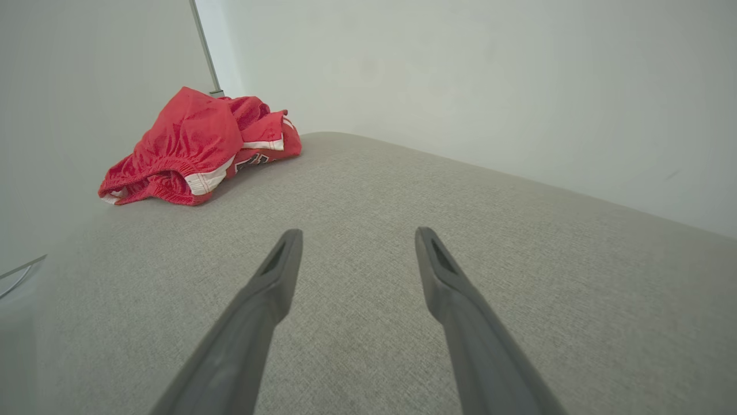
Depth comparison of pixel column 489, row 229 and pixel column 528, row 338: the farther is pixel column 489, row 229.
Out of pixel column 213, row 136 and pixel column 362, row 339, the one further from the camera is pixel column 213, row 136.
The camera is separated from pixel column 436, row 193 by thirty centimetres.
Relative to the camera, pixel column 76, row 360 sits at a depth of twenty centimetres.
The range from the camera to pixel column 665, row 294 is eighteen centimetres.
